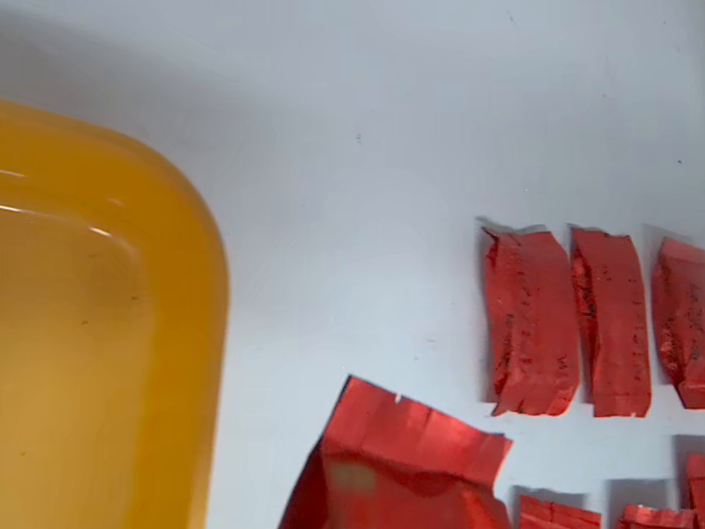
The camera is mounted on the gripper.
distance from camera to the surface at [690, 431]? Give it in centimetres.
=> 38.9 cm, roughly.
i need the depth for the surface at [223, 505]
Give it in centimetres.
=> 24.7 cm from the camera.
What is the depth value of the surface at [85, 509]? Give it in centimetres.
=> The depth is 22.0 cm.
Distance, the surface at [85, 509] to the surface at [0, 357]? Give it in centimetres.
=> Roughly 6.1 cm in a straight line.
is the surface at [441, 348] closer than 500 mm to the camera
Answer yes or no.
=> yes
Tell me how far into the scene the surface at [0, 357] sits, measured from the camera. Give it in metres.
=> Depth: 0.216 m.
